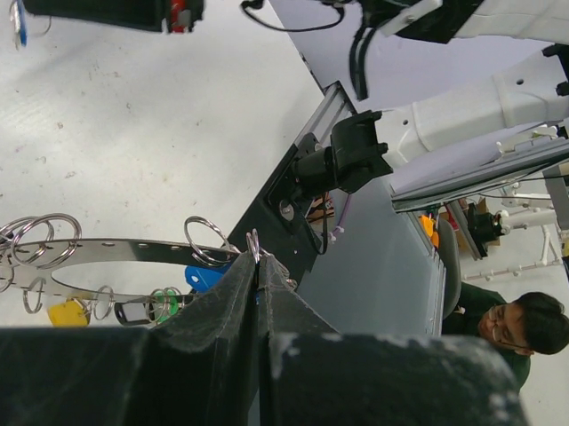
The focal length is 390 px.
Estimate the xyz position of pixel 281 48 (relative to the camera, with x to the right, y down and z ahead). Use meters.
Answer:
(-0.006, -0.286, 0.670)

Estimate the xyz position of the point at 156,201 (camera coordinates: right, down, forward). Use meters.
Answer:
(-0.129, -0.012, 0.385)

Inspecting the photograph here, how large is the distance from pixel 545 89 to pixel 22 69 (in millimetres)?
490

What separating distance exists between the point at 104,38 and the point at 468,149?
27.35 inches

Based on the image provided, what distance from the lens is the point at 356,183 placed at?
0.516 meters

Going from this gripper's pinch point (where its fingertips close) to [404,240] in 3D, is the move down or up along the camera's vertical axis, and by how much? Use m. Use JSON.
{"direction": "down", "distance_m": 0.042}

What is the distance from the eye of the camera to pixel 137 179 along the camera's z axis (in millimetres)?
373

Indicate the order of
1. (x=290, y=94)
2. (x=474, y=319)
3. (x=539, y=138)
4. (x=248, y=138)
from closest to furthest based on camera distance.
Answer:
(x=248, y=138), (x=290, y=94), (x=539, y=138), (x=474, y=319)

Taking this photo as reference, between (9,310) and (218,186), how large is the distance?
25.0 centimetres

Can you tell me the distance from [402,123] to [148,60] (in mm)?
304

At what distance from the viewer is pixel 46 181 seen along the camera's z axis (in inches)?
12.01

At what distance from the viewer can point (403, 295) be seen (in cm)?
79.8

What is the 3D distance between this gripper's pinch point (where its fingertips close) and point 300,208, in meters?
0.422

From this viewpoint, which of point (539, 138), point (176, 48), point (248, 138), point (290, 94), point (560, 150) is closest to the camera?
point (176, 48)

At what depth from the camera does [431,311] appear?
0.901 m

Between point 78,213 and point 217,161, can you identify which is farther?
point 217,161

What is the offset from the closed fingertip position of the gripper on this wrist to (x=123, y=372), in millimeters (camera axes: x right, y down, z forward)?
(-3, -5, -118)

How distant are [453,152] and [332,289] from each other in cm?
42.7

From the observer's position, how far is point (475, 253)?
1.453m

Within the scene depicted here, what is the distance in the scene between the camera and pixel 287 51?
682 mm

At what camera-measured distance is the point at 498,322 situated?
1.312 metres

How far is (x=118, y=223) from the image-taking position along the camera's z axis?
1.133ft

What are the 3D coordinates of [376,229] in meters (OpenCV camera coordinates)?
(0.183, 0.033, 0.774)

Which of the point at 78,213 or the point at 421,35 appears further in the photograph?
the point at 78,213

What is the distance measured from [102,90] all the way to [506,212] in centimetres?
143.0

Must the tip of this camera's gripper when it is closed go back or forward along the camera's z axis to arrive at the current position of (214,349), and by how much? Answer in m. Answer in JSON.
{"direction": "back", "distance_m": 0.090}

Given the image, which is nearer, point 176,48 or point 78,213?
point 78,213
